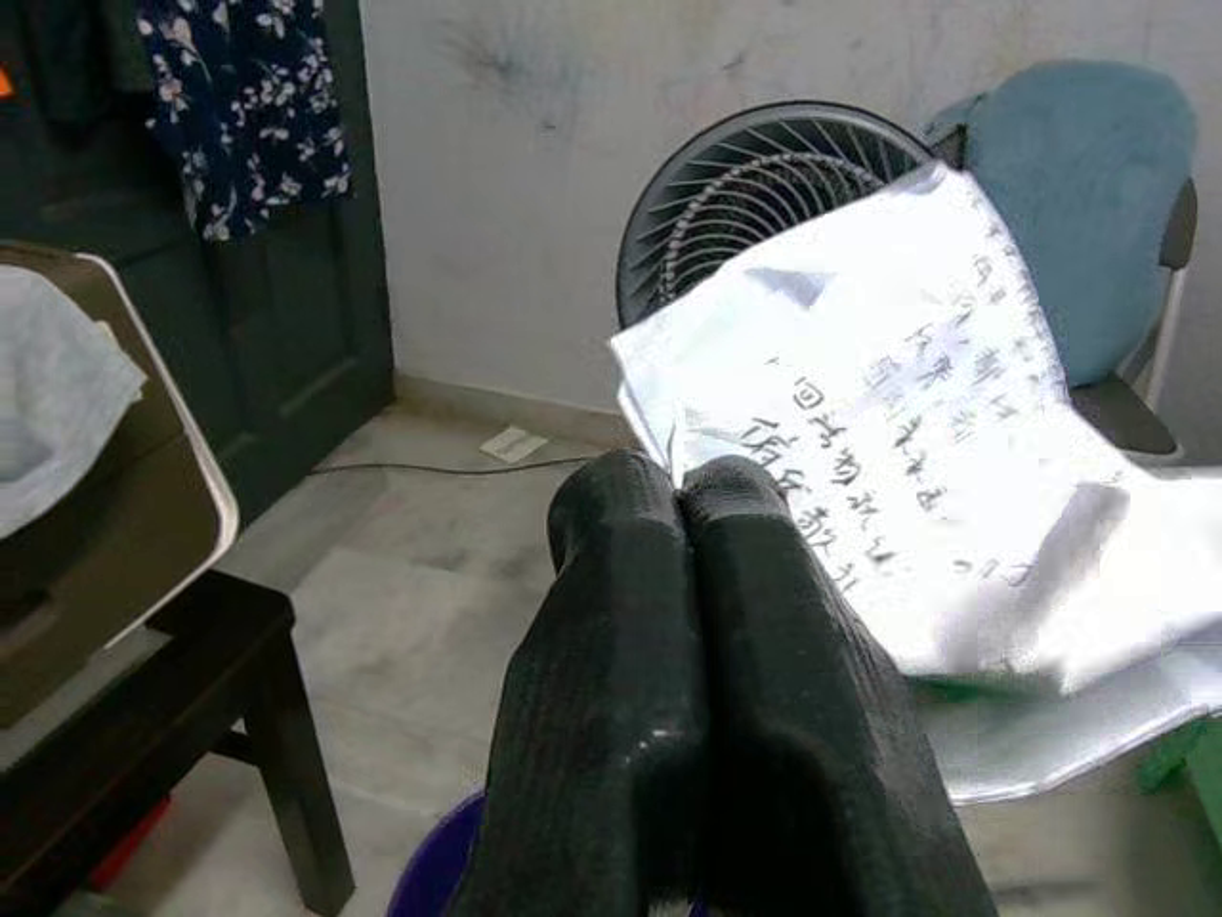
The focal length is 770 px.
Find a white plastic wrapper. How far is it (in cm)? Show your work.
Position in the image: (898, 480)
Endpoints: (753, 246), (1106, 673)
Apparent size = √((1106 - 753)² + (673 - 246)²) = 554 px
Actual size ≈ 8.1 cm
Distance = focal length · actual size / apparent size = 770 · 8.1 / 554 = 11.3 cm
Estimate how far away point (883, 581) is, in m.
0.118
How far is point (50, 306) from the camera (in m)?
0.390
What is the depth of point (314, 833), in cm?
72.2
